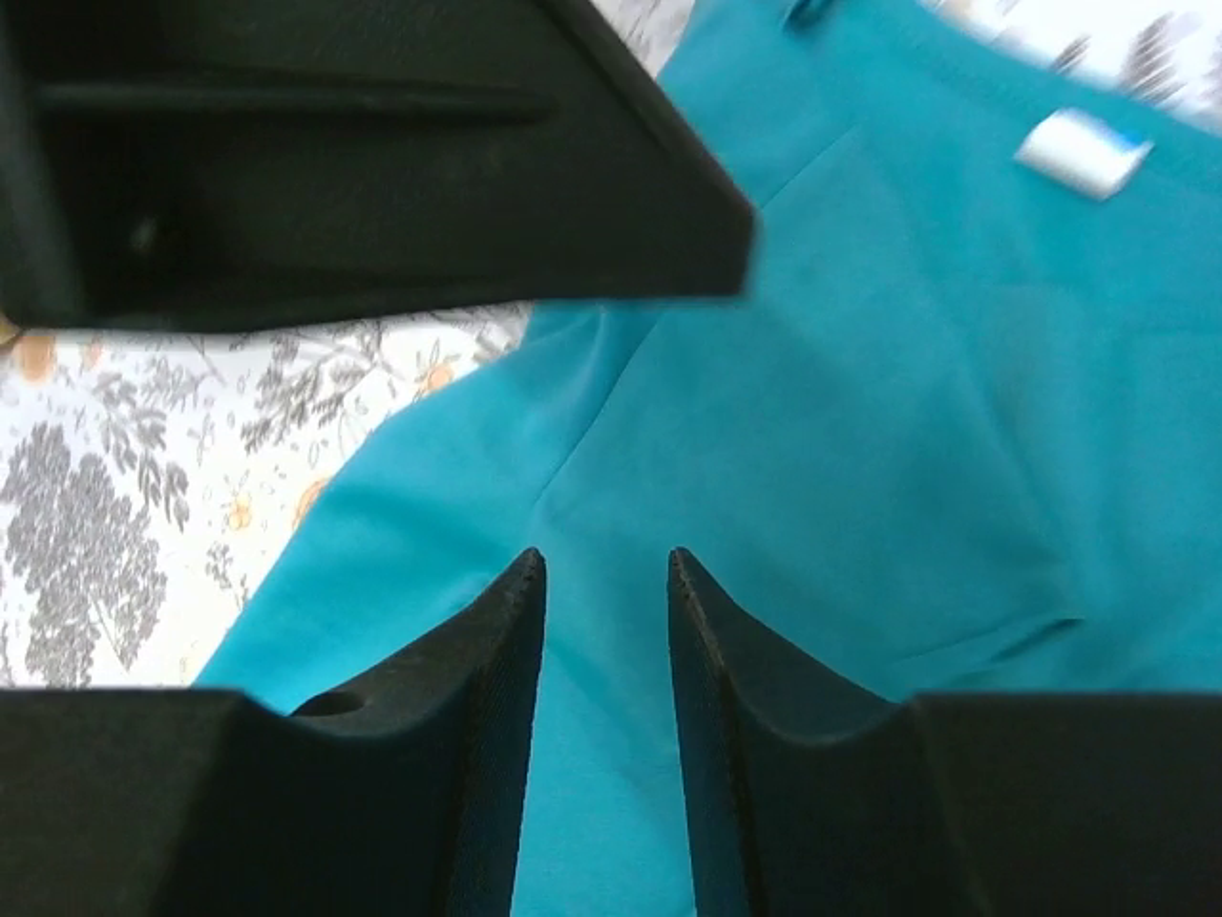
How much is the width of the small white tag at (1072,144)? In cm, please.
1.7

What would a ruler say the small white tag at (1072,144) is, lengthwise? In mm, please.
25

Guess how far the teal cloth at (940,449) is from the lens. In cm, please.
18.8

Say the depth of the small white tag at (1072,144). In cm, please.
18.6

